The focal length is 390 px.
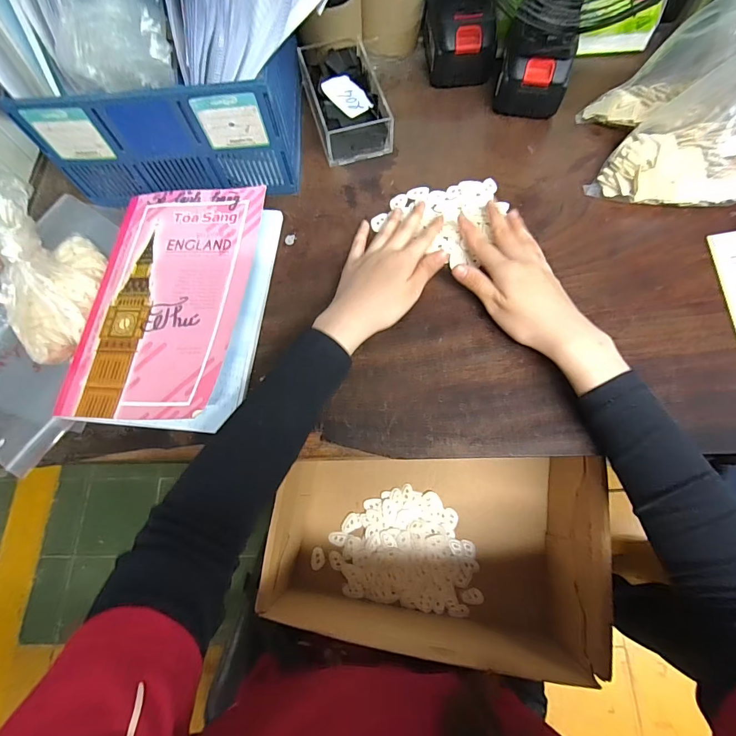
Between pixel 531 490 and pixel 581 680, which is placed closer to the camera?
pixel 581 680

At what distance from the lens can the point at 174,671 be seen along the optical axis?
0.721ft

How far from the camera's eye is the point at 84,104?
346 millimetres

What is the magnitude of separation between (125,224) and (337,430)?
1.072 ft

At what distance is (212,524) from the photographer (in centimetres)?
29.4

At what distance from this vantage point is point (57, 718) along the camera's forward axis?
7.26 inches

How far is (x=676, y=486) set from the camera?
282 mm

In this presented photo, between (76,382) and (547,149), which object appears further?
(547,149)

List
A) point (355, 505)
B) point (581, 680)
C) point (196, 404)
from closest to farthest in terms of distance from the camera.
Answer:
point (196, 404) → point (581, 680) → point (355, 505)

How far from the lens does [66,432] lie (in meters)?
0.368

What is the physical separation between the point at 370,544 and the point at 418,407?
225 mm

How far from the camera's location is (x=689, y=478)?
0.916 feet

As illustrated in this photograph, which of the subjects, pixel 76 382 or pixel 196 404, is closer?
pixel 196 404

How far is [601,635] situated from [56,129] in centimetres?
70.3

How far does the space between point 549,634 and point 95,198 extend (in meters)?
0.732

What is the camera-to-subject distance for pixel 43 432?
1.194 feet

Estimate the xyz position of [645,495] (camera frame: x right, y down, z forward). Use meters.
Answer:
(0.214, 0.098, 0.298)

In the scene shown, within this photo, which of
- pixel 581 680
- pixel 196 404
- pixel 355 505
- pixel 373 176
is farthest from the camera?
pixel 355 505

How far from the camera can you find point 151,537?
11.22 inches

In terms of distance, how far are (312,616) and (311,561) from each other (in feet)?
0.256

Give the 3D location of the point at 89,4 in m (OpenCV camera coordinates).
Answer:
(-0.223, -0.290, 0.309)

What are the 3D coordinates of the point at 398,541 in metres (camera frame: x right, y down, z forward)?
(0.039, 0.218, 0.486)

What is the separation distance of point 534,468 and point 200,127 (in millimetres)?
549
